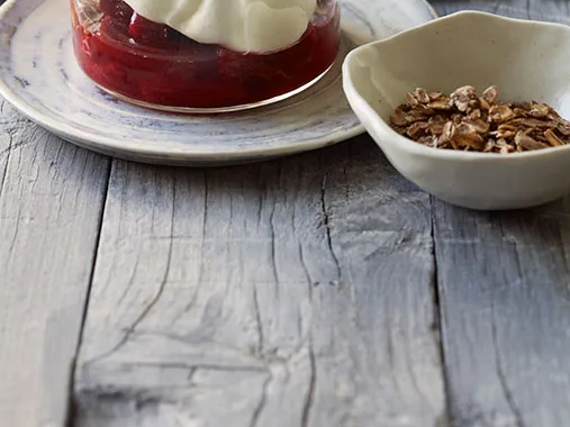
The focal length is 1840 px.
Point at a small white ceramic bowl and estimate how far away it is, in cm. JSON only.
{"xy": [516, 76], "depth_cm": 60.7}
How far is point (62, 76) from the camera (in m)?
0.627
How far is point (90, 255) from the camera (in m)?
0.559
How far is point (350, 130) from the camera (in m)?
0.593
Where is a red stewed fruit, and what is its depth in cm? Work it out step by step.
Pixel: (195, 63)
Edge pixels: (78, 56), (336, 54)
Size in the image = sqrt((336 - 78)**2 + (56 - 54)**2) = 258 px
Physical size ~ 8.5 cm
Depth = focal length * physical size / size in the image = 1840 * 8.5 / 258 = 60.6 cm
